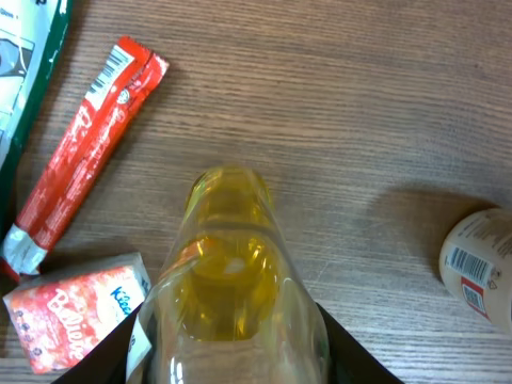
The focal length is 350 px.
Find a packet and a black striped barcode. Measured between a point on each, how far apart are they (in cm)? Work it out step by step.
Packet: pixel (131, 75), depth ≈ 18.1 cm
Black striped barcode: pixel (473, 267), depth ≈ 19.3 cm
Gap across the image ≈ 21.5 cm
Depth gap = 19.3 - 18.1 = 1.2 cm
Distance = sqrt(gap across the image^2 + depth gap^2) = sqrt(21.5^2 + 1.2^2) = 21.5 cm
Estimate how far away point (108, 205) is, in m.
0.207
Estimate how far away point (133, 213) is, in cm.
20.9
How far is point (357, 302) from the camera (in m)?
0.231
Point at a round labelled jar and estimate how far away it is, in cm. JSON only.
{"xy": [508, 251], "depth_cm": 17.8}
